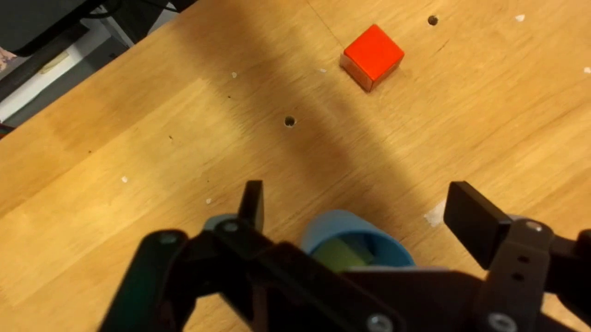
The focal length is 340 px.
The camera is separated from the yellow cube at (339, 254) by 27.2 cm.
The actual distance between point (72, 301) and the yellow cube at (339, 254) is close to 24.8 cm.
Of point (158, 280) and point (72, 301), the one sitting further away is point (72, 301).
In the depth comparison of point (344, 316) and point (432, 261), the closer one is point (344, 316).
The depth of point (125, 125) is 32.8 cm.
